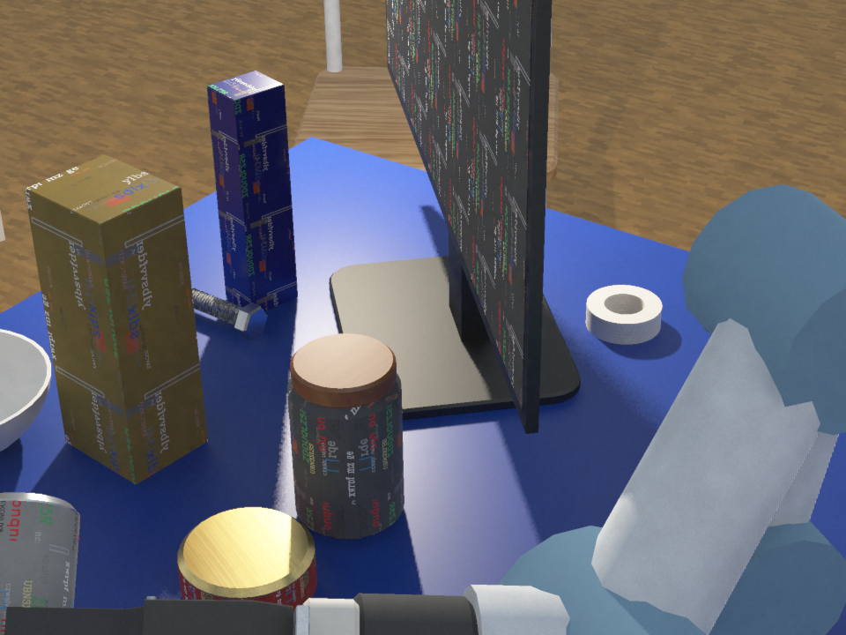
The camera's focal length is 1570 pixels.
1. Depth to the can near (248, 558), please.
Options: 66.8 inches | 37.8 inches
37.8 inches
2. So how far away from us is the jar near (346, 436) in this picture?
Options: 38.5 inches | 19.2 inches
38.5 inches
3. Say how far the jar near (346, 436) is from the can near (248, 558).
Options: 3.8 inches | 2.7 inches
3.8 inches
